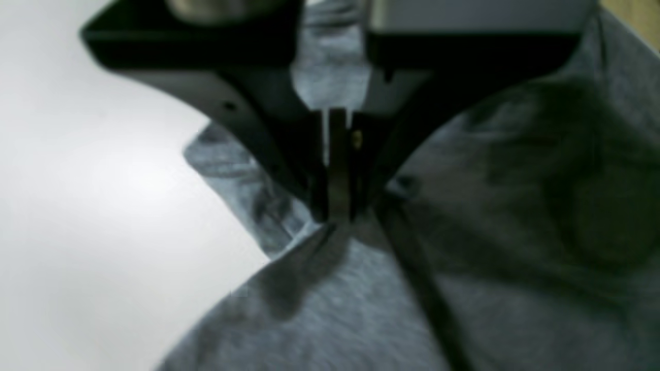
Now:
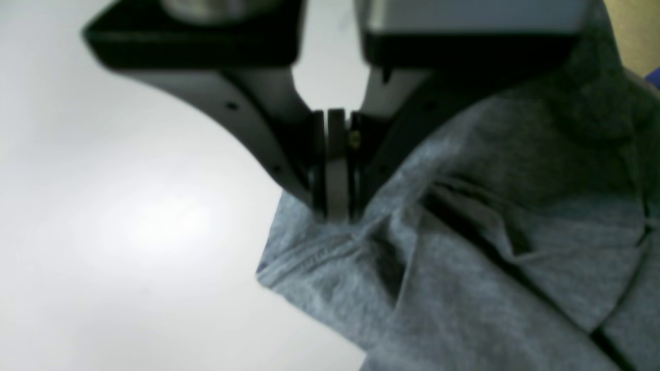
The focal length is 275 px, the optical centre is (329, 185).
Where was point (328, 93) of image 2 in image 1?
out of view
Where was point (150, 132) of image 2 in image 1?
out of view
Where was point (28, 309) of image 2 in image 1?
out of view
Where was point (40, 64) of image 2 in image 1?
out of view
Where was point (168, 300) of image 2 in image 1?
[132, 125]
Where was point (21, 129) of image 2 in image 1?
out of view
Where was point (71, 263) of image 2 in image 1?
[46, 84]
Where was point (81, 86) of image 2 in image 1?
out of view
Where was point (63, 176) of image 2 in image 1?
[63, 14]
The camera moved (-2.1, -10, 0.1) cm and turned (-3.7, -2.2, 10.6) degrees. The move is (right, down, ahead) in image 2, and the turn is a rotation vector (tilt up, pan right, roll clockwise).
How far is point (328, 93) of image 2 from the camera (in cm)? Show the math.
Same point in image 1: out of view, so can't triangulate
Estimated depth ≈ 19.3 cm
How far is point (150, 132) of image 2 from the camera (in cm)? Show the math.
Same point in image 1: out of view, so can't triangulate
Estimated depth ≈ 20.6 cm
